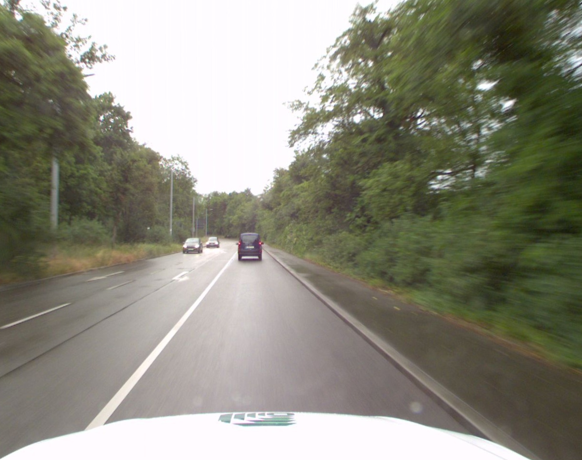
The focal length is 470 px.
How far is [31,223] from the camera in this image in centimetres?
1462

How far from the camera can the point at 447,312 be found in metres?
8.78

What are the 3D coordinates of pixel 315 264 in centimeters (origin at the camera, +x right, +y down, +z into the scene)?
(113, 178, 2417)

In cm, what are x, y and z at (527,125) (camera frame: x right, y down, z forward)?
(383, -169, 807)

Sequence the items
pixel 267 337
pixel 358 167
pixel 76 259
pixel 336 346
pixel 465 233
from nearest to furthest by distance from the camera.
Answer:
pixel 336 346 → pixel 267 337 → pixel 465 233 → pixel 358 167 → pixel 76 259

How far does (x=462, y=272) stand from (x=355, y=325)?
295cm

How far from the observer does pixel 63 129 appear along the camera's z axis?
13241mm

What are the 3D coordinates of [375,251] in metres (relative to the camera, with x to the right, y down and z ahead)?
(2.61, 0.69, 15.12)

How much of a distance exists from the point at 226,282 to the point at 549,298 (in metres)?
11.1

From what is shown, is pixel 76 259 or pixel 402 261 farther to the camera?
pixel 76 259

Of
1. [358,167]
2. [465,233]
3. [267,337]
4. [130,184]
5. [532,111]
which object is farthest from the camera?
[130,184]

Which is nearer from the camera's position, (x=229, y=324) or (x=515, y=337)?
(x=515, y=337)

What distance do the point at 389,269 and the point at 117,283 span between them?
9.03 m

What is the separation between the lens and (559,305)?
236 inches

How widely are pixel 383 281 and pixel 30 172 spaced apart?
26300 millimetres

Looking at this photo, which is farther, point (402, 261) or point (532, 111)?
point (402, 261)

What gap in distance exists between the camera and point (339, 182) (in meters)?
21.2

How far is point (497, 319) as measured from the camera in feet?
24.4

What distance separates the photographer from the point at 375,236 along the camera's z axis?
1683 cm

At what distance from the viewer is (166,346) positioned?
645cm

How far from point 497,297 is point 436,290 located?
8.36 ft

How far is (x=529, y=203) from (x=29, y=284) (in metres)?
14.4

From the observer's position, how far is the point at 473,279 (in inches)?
331
